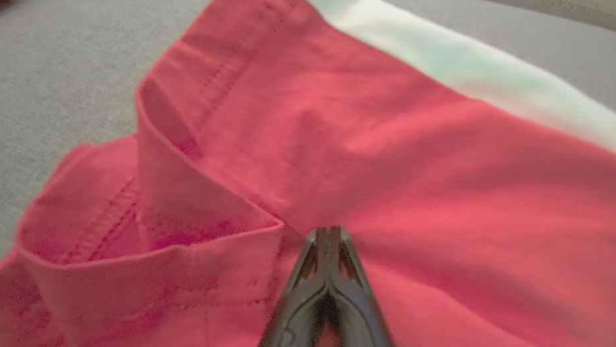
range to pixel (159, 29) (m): 0.222
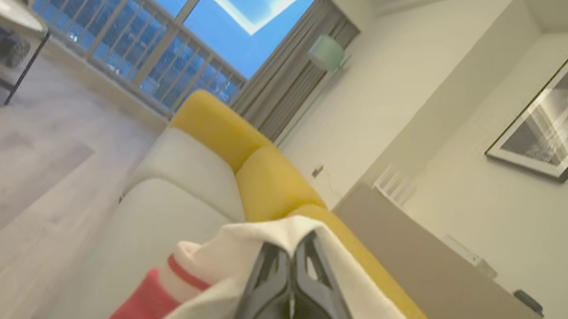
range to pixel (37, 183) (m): 1.401
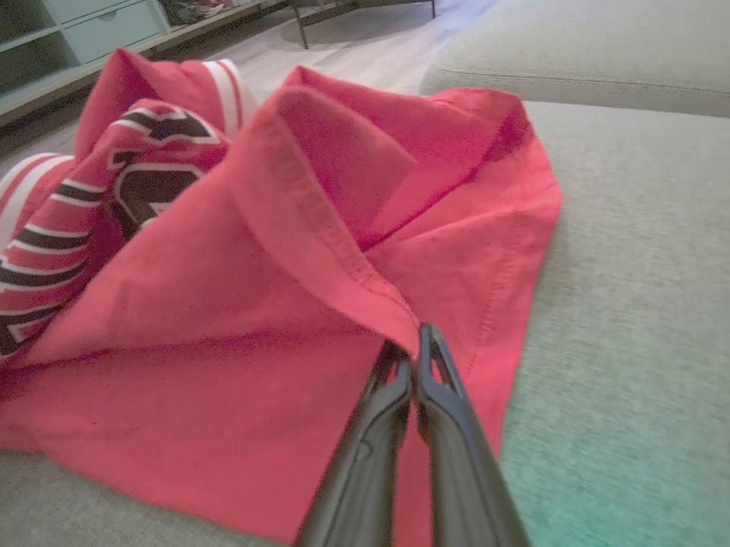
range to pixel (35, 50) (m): 1.716
